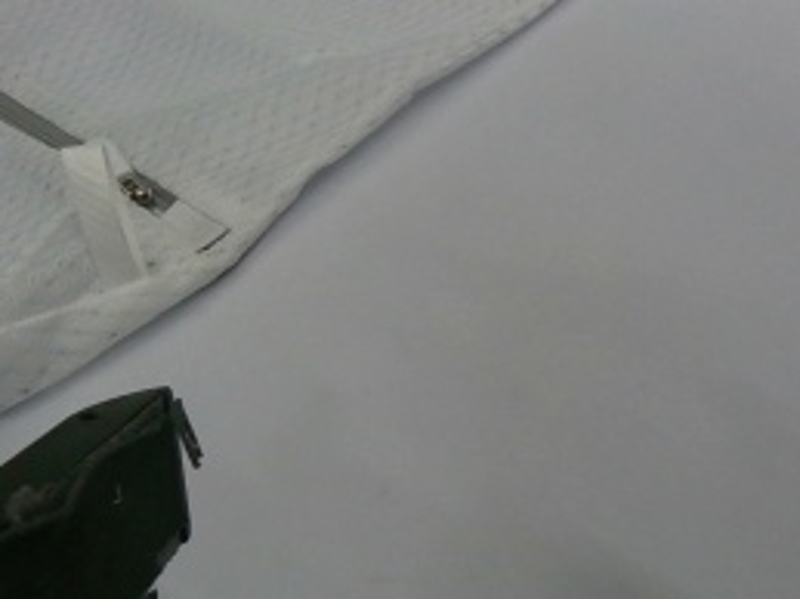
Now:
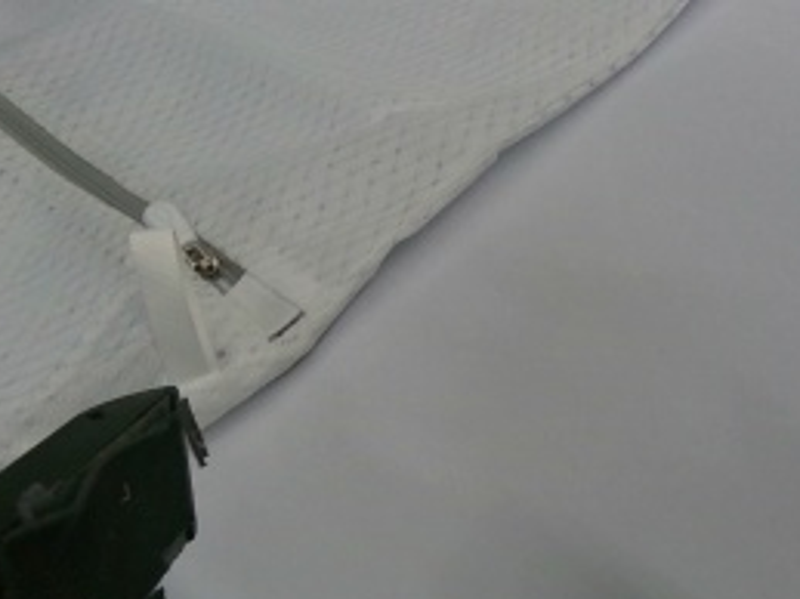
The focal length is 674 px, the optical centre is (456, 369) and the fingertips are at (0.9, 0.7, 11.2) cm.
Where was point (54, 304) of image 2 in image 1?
out of view
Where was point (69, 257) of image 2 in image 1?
[11, 192]
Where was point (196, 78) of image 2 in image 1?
[133, 32]
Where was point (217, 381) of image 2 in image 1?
[148, 286]
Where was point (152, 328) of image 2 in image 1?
[87, 240]
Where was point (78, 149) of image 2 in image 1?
[20, 97]
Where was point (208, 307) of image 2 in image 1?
[140, 226]
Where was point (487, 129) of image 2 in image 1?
[402, 70]
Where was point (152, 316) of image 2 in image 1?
[87, 230]
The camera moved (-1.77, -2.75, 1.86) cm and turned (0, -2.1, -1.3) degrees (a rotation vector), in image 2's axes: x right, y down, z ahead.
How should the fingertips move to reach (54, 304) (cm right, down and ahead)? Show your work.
In image 1: out of view, so can't triangulate
Estimated depth ≈ 19.9 cm
Right of the camera ≈ -12.0 cm
Down from the camera ≈ -2.0 cm
Offset = (right, down, depth) − fingertips = (-12.0, -2.0, 19.9) − (0.9, 0.7, 11.2) = (-12.9, -2.7, 8.7) cm
Between the fingers? no
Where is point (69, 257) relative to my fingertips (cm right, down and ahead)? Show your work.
In image 1: (11, 192)
Lens distortion: small
Corrected for the turn = (11, 192) rotated by (0, 2.1, 1.3) degrees = (50, 187)
Parallax in y = 187 − 257 = -70 px
Pixels from centre = 187 − 369 = -182 px
Depth = (focal length × move down − pixels from centre × move ahead) / parallax = (674 × (-2.75) − (-182) × 1.86) / (-70) = (-1853.5 − (-338.52)) / (-70) = -1514.98 / (-70) = 21.6 cm
Right of the camera = (x − centre x) × depth / focal length = (69 − 456) × 21.6 / 674 = -12.4 cm
Down from the camera = (y − centre y) × depth / focal length = (257 − 369) × 21.6 / 674 = -3.6 cm
Offset = (right, down, depth) − fingertips = (-12.4, -3.6, 21.6) − (0.9, 0.7, 11.2) = (-13.3, -4.3, 10.4) cm
Between the fingers? no
